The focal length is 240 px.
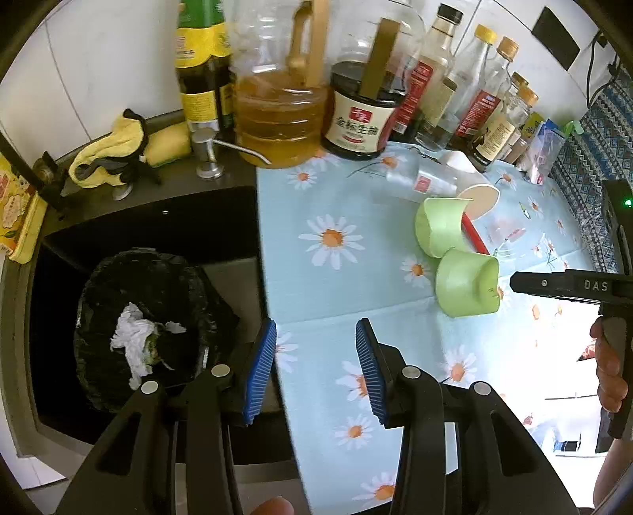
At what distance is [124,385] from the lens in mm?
256

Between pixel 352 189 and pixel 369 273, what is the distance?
0.362ft

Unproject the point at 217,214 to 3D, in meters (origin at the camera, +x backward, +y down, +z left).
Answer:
(-0.301, -0.068, 0.134)

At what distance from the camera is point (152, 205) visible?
25.3 cm

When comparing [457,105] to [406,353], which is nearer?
[406,353]

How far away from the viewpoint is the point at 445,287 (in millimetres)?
249

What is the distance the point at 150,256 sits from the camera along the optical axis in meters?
0.28

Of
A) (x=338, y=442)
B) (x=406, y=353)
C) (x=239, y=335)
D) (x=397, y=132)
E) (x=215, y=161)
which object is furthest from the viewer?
(x=239, y=335)

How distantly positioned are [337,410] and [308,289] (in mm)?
120

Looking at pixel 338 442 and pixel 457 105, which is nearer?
pixel 338 442

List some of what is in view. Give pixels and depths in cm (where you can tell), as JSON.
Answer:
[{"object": "black-bagged bin", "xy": [103, 301]}, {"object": "daisy-print cloth", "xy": [336, 285], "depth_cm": 24.1}]

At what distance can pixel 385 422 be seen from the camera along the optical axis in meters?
0.06

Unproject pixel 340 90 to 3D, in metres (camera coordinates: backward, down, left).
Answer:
(-0.225, -0.198, -0.026)

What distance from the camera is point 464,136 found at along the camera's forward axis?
13.39 inches

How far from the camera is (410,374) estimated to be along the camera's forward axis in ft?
0.24

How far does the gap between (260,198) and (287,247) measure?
2.74 inches

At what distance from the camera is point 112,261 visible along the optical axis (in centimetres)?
26.6

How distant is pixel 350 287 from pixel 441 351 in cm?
12.4
